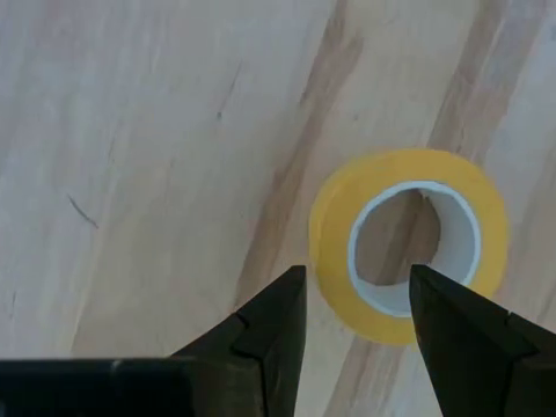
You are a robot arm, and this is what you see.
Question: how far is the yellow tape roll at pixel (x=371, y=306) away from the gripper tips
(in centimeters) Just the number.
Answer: 1.2

